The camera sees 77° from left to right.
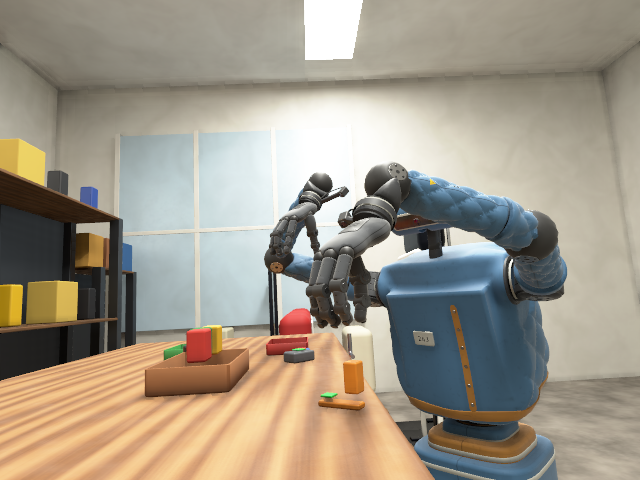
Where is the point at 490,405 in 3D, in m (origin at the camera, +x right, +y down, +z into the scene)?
(0.443, 0.430, 1.053)

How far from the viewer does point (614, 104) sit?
4249 millimetres

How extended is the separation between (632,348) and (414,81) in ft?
11.38

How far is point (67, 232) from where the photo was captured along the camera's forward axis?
118.72 inches

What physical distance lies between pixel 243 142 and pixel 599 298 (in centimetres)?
390.8

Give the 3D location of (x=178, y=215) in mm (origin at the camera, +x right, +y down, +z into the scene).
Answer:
(-1398, -242, 4005)

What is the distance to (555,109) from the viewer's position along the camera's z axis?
4329mm

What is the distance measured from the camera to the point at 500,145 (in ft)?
13.96

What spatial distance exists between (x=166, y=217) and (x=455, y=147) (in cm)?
303.5

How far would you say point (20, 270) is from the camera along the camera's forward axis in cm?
254.3

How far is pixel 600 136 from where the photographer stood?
4.30 meters

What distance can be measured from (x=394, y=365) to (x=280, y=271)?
2984mm

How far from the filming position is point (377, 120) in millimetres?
4259

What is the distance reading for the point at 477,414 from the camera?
1.07 m

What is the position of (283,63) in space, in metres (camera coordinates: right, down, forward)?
(-0.356, -1.720, 3.949)

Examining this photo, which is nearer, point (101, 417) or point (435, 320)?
point (101, 417)

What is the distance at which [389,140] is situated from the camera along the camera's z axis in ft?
13.88

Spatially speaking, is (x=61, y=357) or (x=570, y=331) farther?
(x=570, y=331)

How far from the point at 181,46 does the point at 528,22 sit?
305.7 centimetres

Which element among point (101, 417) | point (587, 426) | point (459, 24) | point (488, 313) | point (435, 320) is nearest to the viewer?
point (101, 417)

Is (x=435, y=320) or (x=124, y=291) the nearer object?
(x=435, y=320)

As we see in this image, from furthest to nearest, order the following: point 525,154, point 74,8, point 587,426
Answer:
point 525,154
point 74,8
point 587,426

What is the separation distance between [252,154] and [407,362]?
3.29m
